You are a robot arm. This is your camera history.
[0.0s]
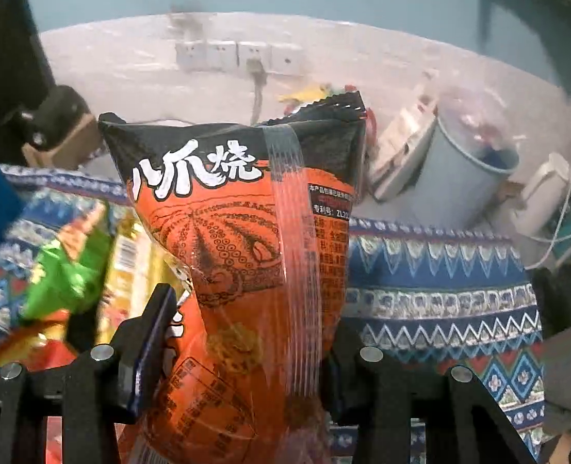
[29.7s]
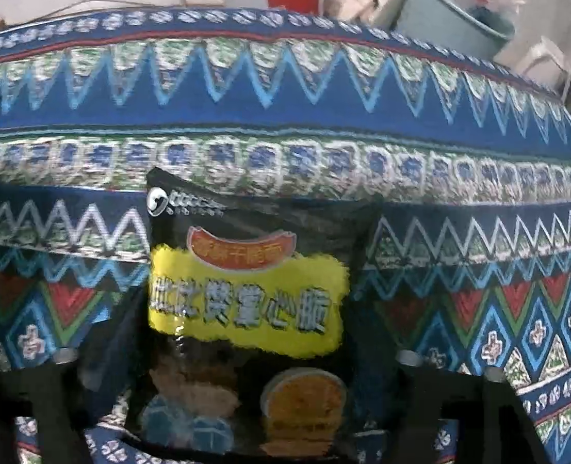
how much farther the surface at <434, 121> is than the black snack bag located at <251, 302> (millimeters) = 52
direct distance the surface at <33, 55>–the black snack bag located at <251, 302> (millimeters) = 176
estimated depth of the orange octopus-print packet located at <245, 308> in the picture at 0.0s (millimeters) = 77
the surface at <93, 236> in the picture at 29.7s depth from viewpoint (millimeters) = 116
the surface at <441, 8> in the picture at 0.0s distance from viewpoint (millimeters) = 532
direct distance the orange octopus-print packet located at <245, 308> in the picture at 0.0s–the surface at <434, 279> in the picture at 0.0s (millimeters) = 274
